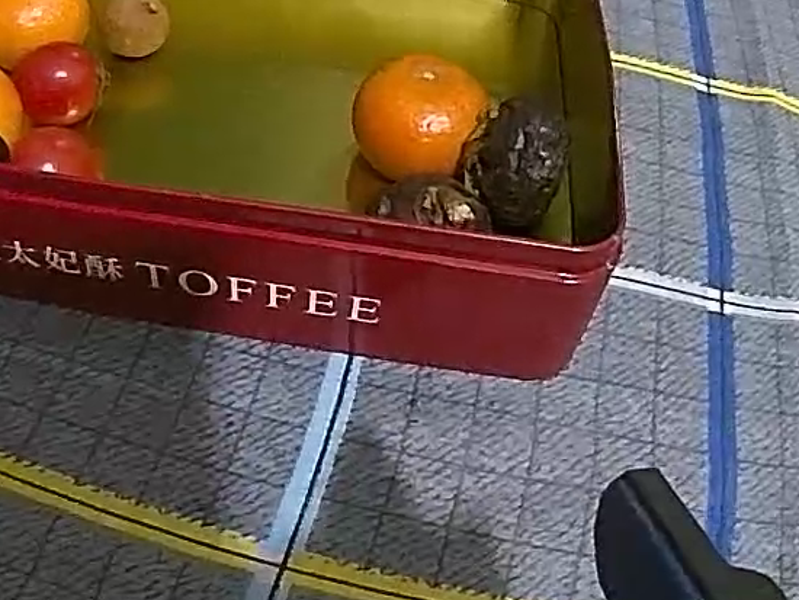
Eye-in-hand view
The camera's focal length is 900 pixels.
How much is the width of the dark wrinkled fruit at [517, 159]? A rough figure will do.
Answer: 0.03 m.
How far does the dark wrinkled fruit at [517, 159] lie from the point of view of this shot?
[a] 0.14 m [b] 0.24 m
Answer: [b]
